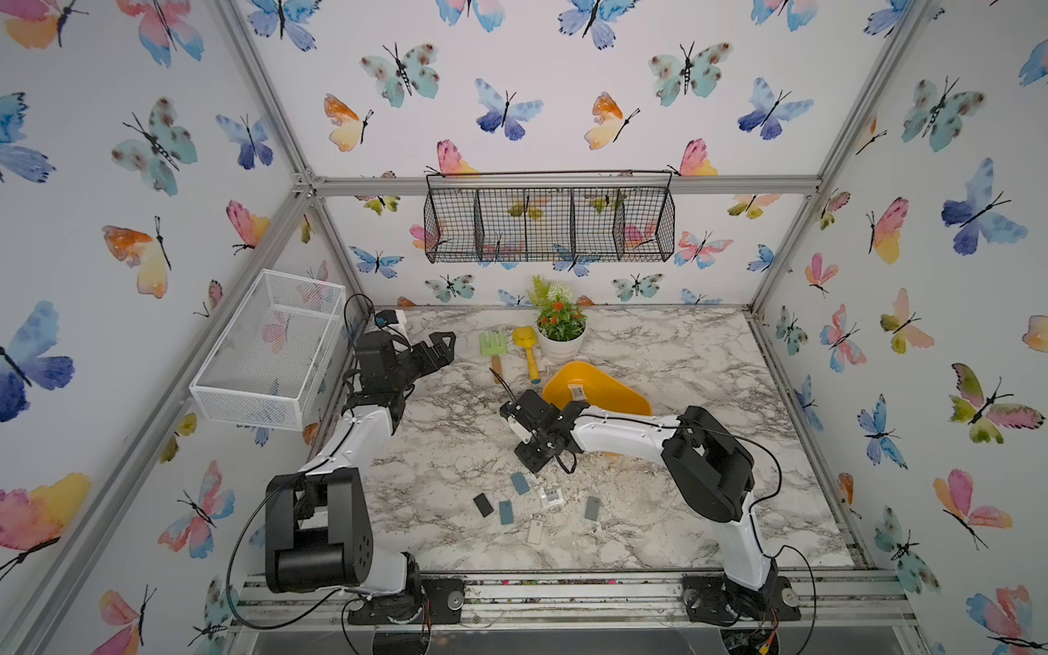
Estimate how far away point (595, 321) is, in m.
1.211
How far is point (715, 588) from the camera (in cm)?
76.2
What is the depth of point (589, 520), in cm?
85.1
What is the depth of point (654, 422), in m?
0.572
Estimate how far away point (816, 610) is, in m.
0.720
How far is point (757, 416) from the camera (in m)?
1.005
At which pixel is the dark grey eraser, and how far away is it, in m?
(482, 504), 0.868 m
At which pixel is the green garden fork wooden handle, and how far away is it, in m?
(491, 347), 1.137 m
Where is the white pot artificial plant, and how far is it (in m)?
(560, 325), 0.986 m
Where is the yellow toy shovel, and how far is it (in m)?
(526, 337), 1.136 m
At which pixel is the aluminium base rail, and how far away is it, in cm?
(626, 599), 76.7 cm
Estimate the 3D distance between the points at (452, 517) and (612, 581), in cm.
34.2
